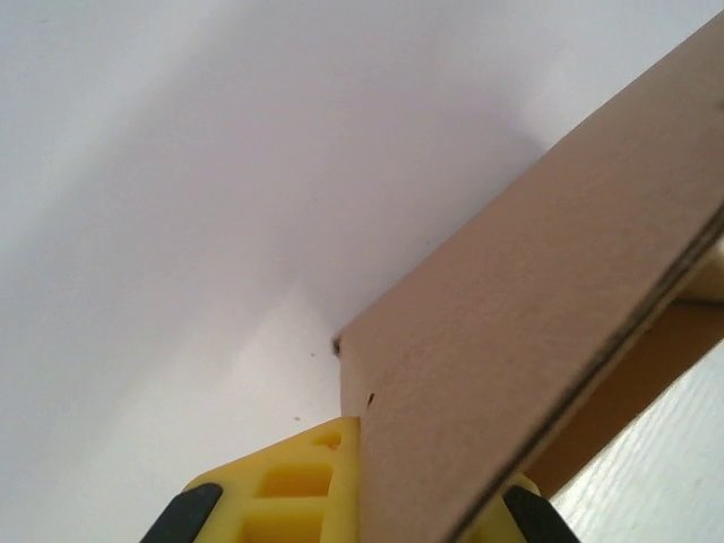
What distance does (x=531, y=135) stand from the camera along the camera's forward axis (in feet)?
0.782

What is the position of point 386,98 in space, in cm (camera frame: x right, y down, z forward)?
(1.5, -9.4, 24.1)

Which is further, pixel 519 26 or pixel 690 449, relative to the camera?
pixel 519 26

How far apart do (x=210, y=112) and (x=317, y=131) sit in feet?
0.194

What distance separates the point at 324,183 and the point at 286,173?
21mm

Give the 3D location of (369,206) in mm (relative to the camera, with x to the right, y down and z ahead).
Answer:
(6, -34, 234)

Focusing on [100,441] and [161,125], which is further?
[161,125]

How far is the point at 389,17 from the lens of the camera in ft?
0.810

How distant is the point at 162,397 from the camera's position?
22.2 cm

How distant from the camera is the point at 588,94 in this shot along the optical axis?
0.241 metres

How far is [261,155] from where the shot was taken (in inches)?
9.35

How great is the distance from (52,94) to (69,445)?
18.7 cm

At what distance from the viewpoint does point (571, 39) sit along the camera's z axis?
9.65 inches

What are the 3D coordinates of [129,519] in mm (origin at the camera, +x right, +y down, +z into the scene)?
(-112, 122, 215)

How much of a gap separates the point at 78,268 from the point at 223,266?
0.076 meters

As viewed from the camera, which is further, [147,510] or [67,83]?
[67,83]

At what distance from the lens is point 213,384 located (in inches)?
8.78

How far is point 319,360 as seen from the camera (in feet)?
0.734

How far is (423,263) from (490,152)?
0.242 feet

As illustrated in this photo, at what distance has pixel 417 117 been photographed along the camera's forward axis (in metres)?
0.240

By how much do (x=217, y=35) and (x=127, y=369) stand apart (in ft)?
0.613
